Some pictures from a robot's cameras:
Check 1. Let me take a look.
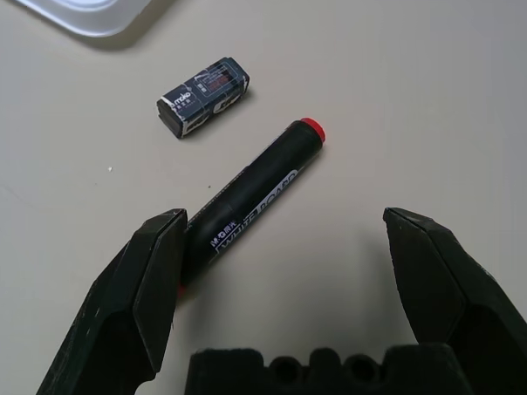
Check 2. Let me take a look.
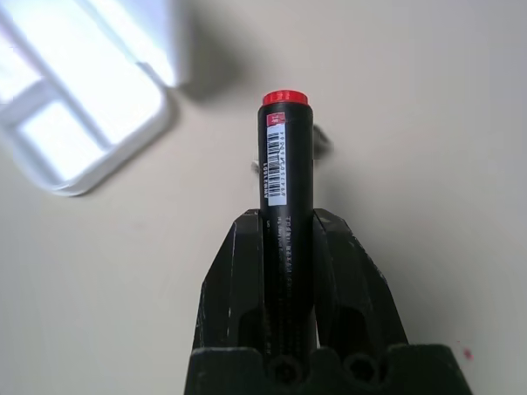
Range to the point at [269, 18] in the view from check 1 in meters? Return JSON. {"estimate_m": 0.185}
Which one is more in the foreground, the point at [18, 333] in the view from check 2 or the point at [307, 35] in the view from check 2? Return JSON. {"estimate": "point at [18, 333] in the view from check 2"}
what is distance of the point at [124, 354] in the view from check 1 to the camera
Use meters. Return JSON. {"estimate_m": 0.078}
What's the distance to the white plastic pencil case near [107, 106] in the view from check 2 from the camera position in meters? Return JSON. {"estimate_m": 0.205}
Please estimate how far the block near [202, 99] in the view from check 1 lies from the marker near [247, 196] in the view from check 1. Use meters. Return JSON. {"estimate_m": 0.049}
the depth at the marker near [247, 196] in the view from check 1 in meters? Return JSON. {"estimate_m": 0.143}
